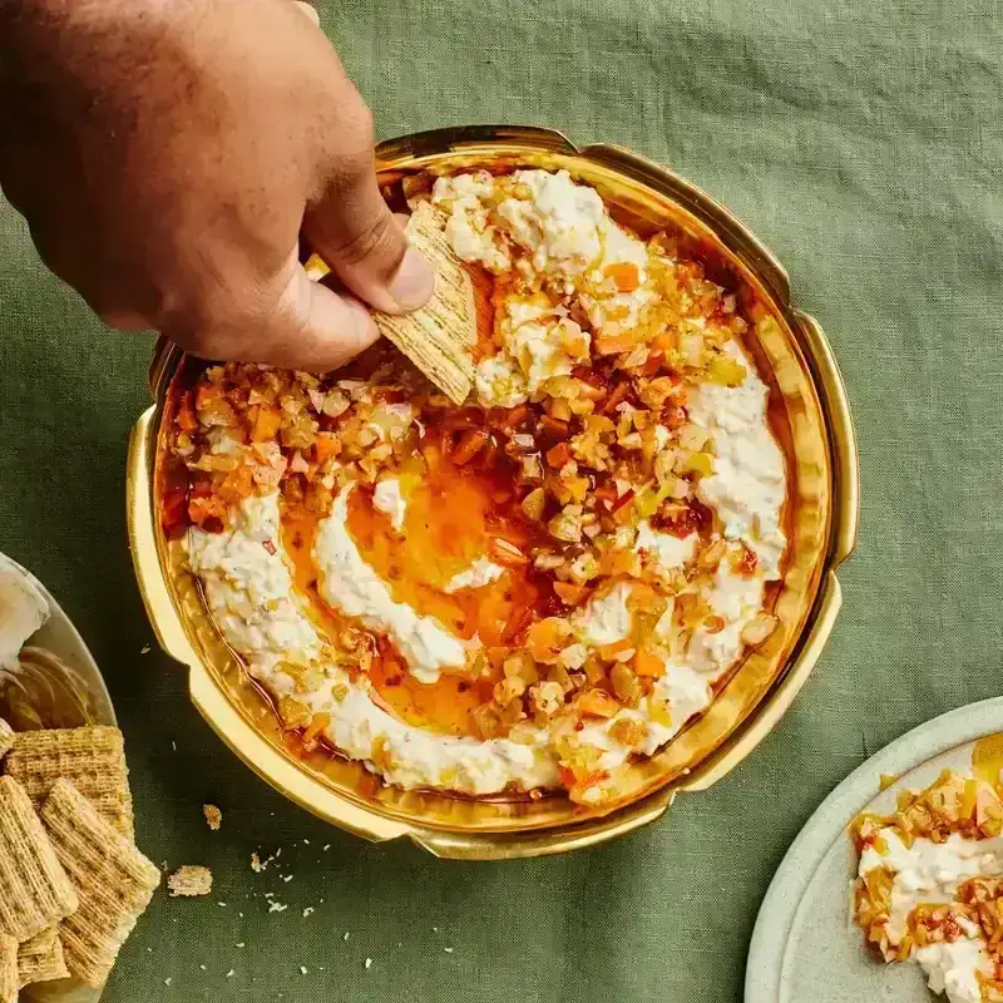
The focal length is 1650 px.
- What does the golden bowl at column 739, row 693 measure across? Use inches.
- about 9.5 inches
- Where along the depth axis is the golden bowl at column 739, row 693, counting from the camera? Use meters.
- about 0.564 meters
